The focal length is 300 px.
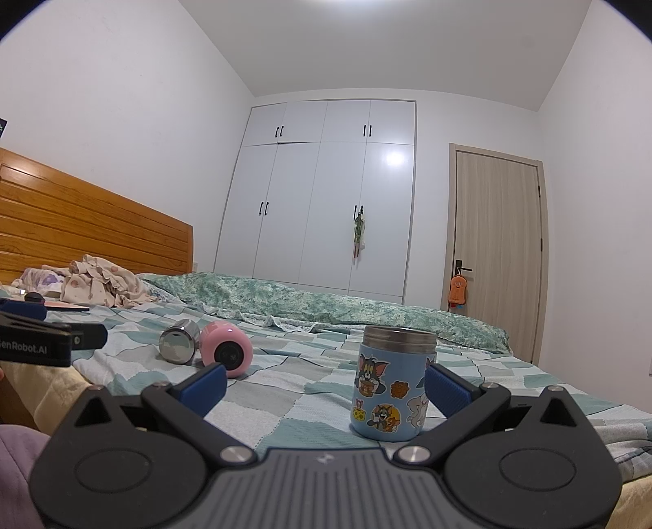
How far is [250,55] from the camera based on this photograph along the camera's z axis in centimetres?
211.7

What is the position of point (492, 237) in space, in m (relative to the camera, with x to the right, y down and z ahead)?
(1.305, -0.447, 2.136)

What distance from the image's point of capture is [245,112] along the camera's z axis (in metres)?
2.678

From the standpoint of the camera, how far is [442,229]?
7.336 feet

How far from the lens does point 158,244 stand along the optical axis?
6.074 ft

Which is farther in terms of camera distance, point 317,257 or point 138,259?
point 317,257

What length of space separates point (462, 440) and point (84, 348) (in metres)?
0.222

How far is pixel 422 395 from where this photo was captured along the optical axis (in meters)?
0.269

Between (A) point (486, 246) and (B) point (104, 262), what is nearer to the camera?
(B) point (104, 262)

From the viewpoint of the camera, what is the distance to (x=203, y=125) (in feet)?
7.002

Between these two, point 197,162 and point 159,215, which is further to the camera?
point 197,162

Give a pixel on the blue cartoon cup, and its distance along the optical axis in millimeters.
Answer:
[393,385], 266 millimeters

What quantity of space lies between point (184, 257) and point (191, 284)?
2.754ft

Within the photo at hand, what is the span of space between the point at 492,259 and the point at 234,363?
2248 millimetres

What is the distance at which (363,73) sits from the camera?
89.88 inches

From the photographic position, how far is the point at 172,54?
151.5 centimetres

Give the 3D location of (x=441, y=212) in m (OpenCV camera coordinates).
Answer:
(0.899, -0.643, 2.249)

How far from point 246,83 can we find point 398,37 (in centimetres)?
163.2
